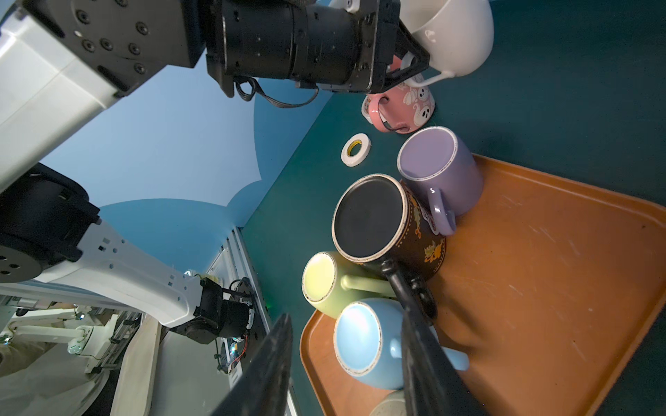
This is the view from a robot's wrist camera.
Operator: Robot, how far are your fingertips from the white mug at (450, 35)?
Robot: 26.4cm
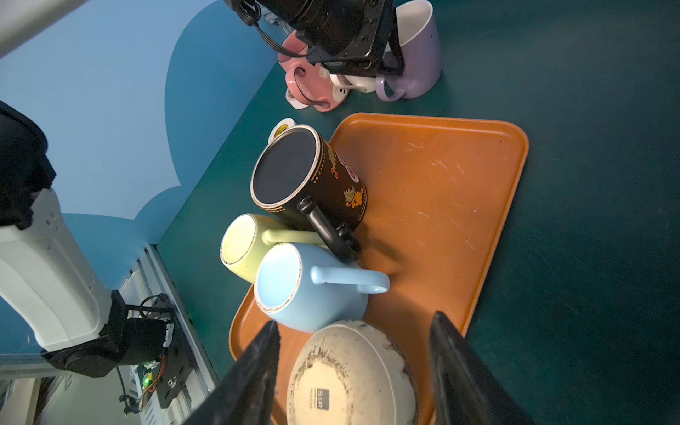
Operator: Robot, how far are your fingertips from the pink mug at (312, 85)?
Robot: 39.2cm
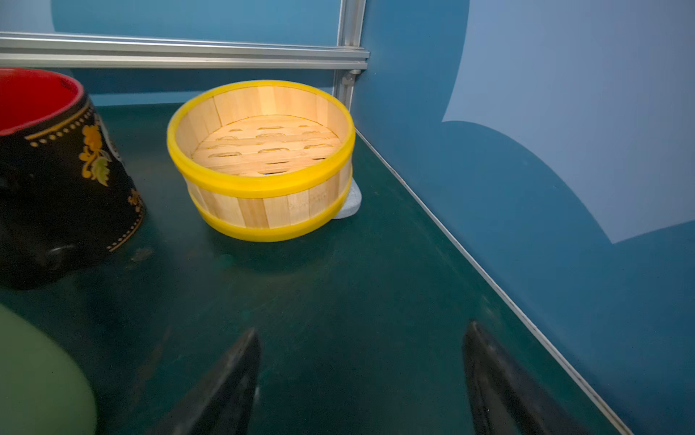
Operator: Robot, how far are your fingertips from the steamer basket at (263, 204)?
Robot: 12.7cm
